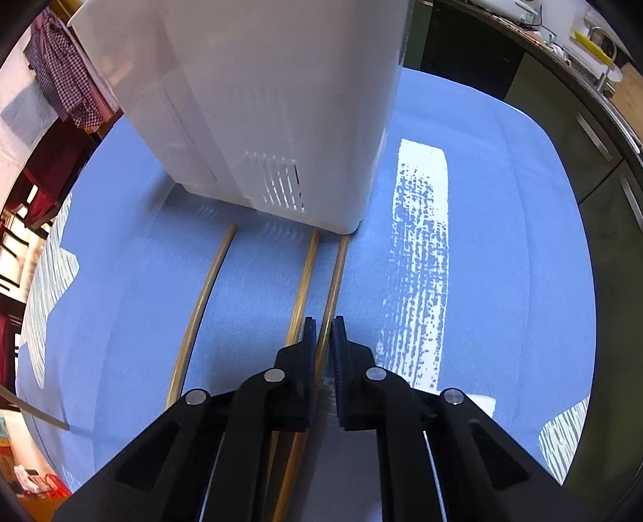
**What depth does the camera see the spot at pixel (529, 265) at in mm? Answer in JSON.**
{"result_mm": 137}

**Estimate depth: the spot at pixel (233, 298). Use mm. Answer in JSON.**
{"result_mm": 138}

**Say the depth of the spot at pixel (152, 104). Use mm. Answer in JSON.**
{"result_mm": 78}

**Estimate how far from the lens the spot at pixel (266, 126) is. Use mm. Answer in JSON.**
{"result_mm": 81}

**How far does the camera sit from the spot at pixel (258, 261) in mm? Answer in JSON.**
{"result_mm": 145}

